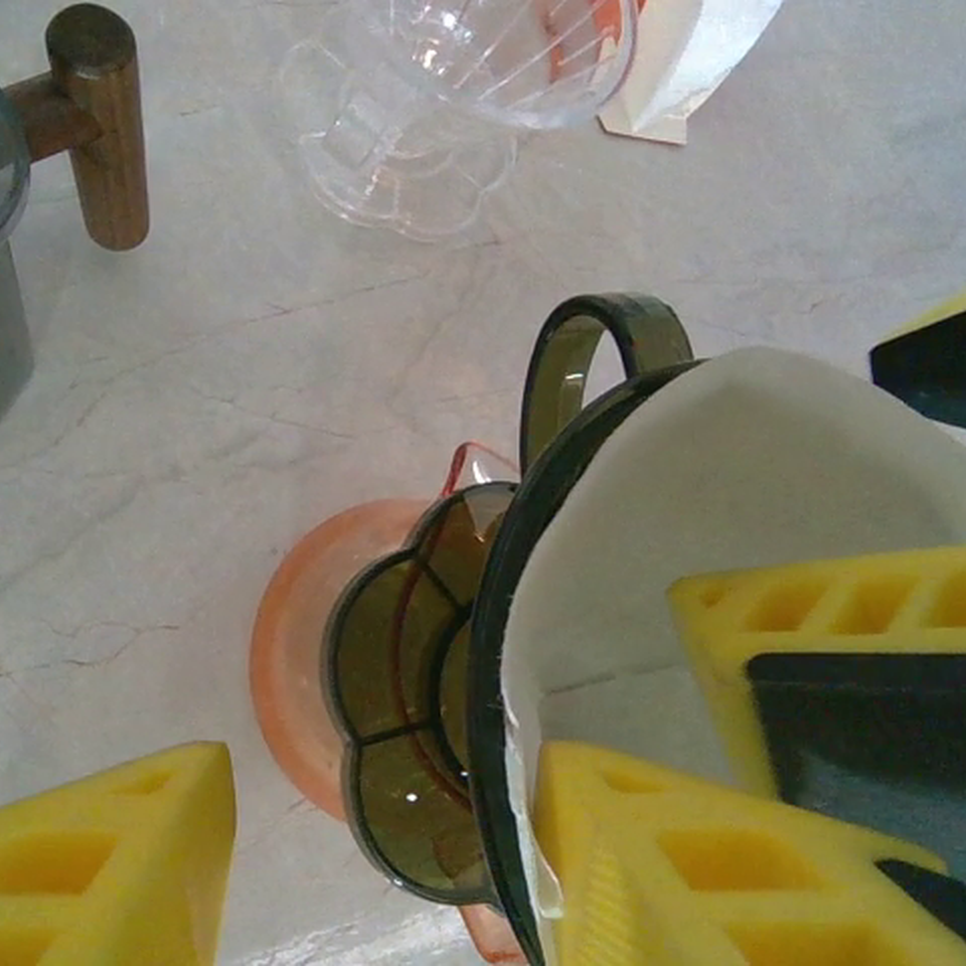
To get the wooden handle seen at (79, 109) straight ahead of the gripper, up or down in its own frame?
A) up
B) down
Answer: A
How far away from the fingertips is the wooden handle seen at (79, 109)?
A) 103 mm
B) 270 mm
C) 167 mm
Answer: C
